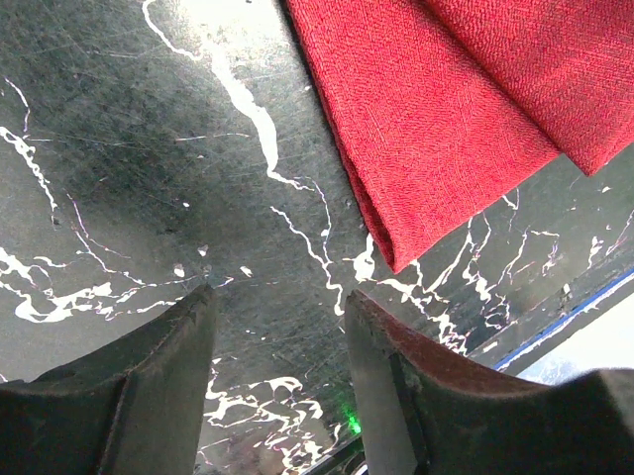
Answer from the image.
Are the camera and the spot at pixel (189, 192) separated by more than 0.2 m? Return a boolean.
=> false
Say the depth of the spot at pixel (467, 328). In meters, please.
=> The camera sees the spot at pixel (467, 328) at a depth of 0.319 m.
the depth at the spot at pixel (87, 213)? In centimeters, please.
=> The camera is separated from the spot at pixel (87, 213) by 12.8 cm.
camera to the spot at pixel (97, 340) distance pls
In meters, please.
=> The range from the camera to the spot at pixel (97, 340) is 0.161 m.
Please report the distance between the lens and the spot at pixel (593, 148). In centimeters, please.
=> From the viewpoint of this photo, the spot at pixel (593, 148) is 19.7 cm away.
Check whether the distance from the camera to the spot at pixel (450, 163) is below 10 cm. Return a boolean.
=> false
